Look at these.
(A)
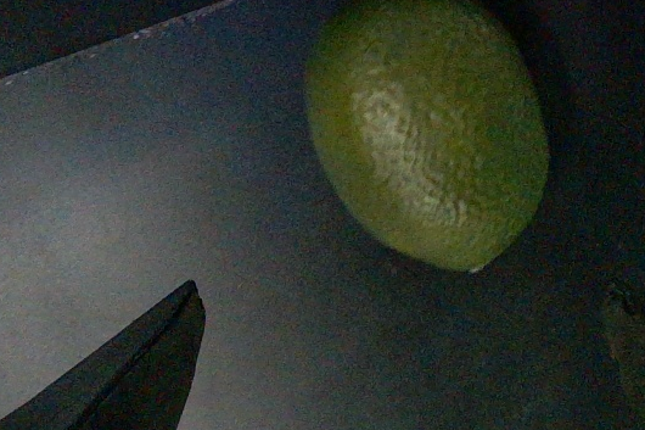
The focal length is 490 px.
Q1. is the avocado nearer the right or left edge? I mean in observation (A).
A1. right

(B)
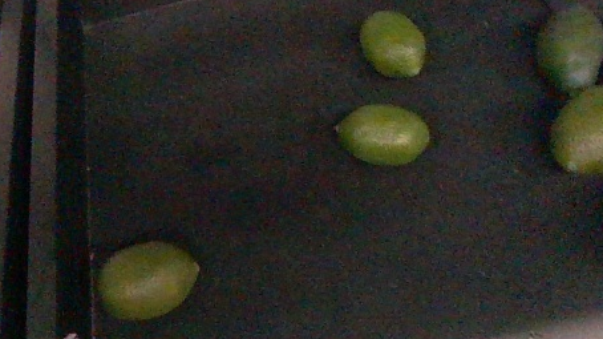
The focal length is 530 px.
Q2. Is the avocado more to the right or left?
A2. left

